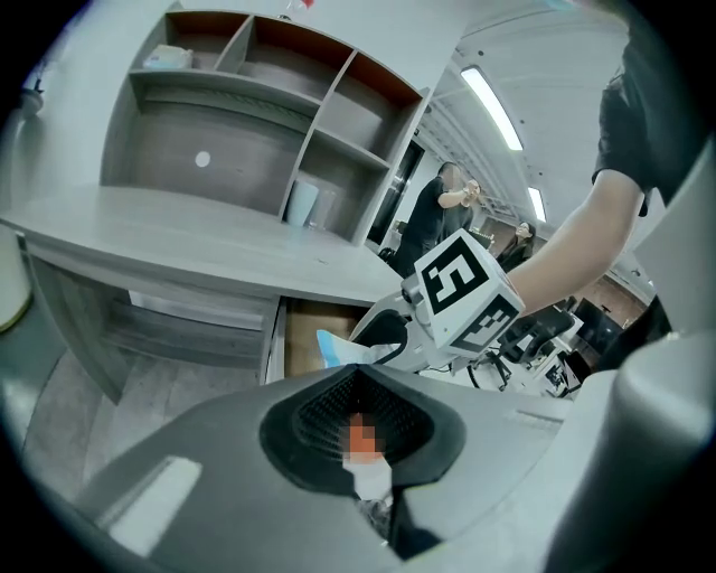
Between the drawer @ (x=300, y=337) and the surface at (x=487, y=147), which is further from where the shot was taken?
Answer:
the surface at (x=487, y=147)
Is it the case that the surface at (x=410, y=152) is closer to the camera than the packet @ (x=337, y=350)? (yes/no)
Answer:
no
The surface at (x=288, y=167) vs the surface at (x=367, y=168): is the first one farther from the camera? (yes/no)
Answer:
no
The surface at (x=356, y=264) nearer to the lens than the surface at (x=254, y=186)? (yes/no)
Answer:
yes
Depth reading at the surface at (x=424, y=259), in centimetres?
Answer:
~15.6 centimeters
